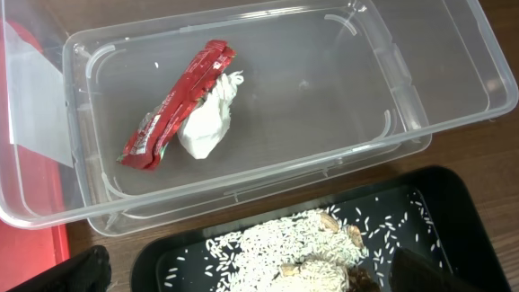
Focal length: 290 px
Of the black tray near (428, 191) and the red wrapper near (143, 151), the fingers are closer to the red wrapper.
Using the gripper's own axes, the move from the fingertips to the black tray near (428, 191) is 16.1 cm to the right, 6.9 cm down and 15.4 cm forward.
